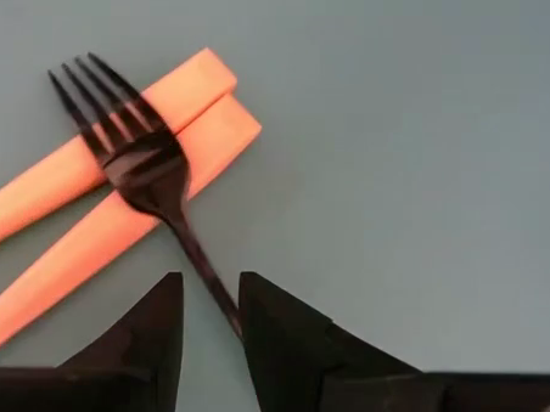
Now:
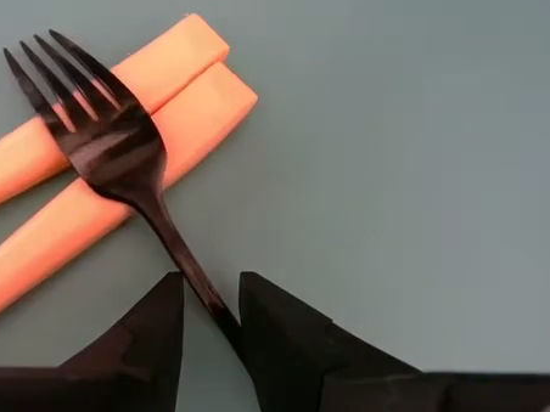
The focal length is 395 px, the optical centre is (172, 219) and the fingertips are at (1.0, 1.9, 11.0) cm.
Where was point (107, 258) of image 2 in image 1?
[137, 264]
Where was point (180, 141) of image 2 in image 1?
[200, 159]
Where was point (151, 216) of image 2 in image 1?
[176, 226]
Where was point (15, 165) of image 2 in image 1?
[59, 180]
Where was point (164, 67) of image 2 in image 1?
[184, 95]
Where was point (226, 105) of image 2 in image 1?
[235, 133]
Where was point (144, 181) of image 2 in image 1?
[170, 194]
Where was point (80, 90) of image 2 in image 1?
[116, 112]
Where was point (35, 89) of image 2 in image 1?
[77, 110]
